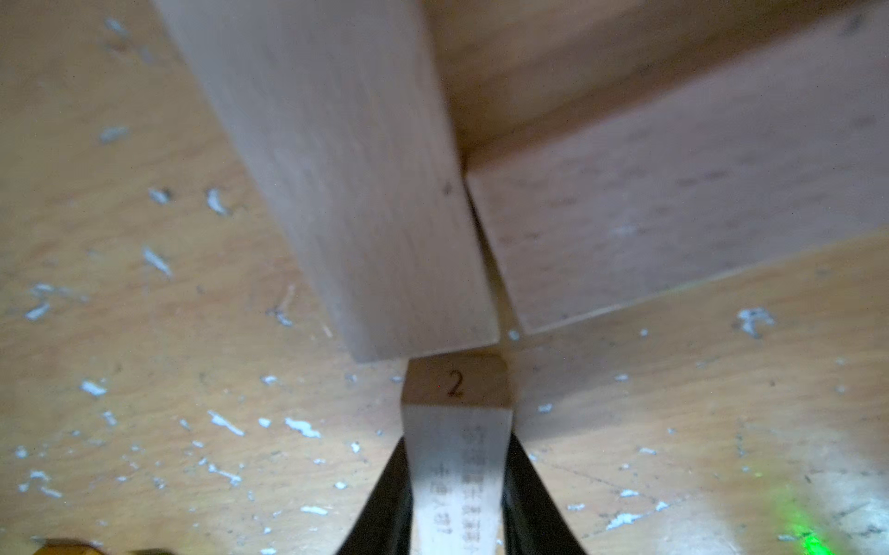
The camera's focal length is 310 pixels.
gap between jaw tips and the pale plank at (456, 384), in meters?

0.037 m.

